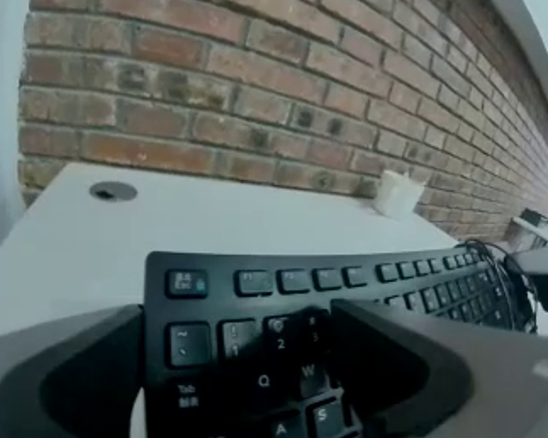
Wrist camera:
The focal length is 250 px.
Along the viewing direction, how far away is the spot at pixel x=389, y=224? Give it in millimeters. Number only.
528
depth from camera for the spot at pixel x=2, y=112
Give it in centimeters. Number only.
22.7
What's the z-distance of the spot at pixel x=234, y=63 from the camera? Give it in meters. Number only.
0.376
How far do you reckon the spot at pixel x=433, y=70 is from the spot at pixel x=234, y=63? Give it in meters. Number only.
0.531
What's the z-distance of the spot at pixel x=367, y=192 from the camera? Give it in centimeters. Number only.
65.5
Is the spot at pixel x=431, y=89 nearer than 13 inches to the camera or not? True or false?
false
